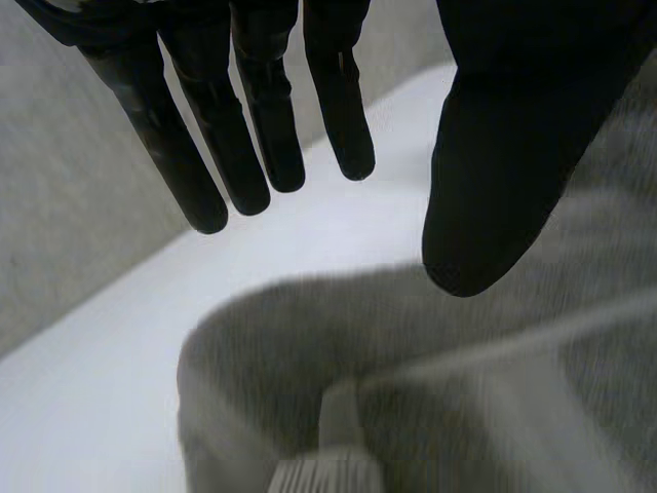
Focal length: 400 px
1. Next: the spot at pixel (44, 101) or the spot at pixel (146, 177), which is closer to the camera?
spot at pixel (44, 101)
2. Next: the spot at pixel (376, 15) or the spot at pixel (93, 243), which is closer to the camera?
spot at pixel (93, 243)
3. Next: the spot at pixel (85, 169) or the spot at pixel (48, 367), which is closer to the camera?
spot at pixel (48, 367)
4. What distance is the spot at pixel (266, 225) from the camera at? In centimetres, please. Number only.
55.5
